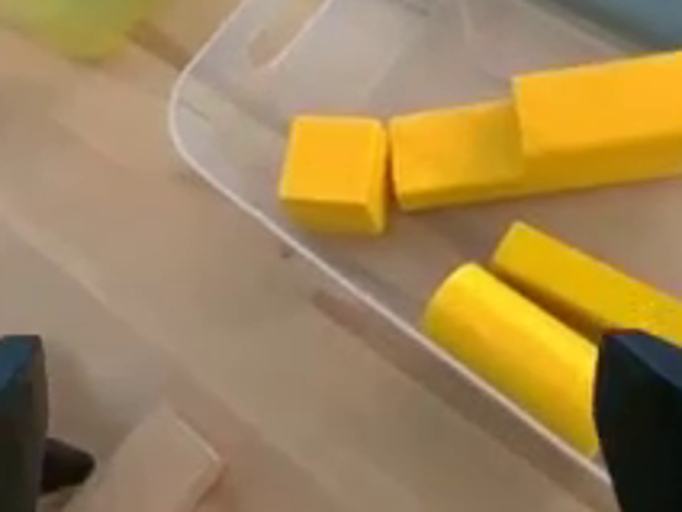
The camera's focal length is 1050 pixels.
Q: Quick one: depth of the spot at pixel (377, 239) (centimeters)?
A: It's roughly 36.7 centimeters from the lens.
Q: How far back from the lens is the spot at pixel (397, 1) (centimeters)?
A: Close to 39.6 centimeters.
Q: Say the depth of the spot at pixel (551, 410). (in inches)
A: The camera is 12.0 inches from the spot at pixel (551, 410).
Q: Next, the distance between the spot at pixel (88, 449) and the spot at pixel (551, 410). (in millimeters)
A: Somewhere around 158 millimeters.
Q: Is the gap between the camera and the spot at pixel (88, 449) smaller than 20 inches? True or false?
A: True.
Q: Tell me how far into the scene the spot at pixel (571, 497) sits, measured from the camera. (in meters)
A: That's 0.325 meters.
